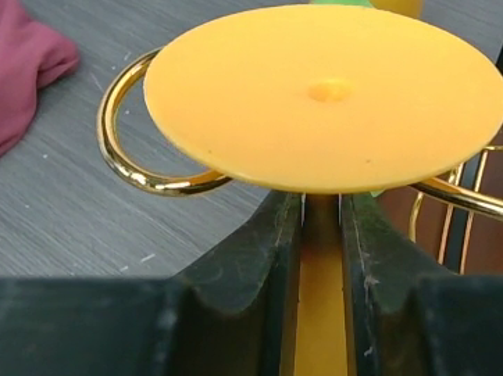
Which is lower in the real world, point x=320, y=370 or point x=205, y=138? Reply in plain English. Of point x=320, y=370 and point x=205, y=138, point x=320, y=370 is lower.
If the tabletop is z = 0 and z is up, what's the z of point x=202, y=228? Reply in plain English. Measured up from the tabletop, point x=202, y=228 is at 0.0 centimetres.
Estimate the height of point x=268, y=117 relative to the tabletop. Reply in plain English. Measured up from the tabletop, point x=268, y=117 is at 29.0 centimetres.
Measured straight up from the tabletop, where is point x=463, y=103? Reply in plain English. Point x=463, y=103 is 28.5 centimetres above the tabletop.
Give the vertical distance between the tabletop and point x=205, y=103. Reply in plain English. Measured up from the tabletop, point x=205, y=103 is at 29.1 centimetres.
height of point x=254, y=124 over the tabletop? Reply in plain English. Measured up from the tabletop, point x=254, y=124 is at 29.1 centimetres.
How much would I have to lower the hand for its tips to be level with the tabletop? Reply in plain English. The tool tip's height over the tabletop is 24.4 centimetres.
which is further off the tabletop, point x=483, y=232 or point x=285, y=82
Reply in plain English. The one that's higher is point x=285, y=82.
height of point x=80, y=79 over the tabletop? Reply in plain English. Relative to the tabletop, the height of point x=80, y=79 is 0.0 centimetres.
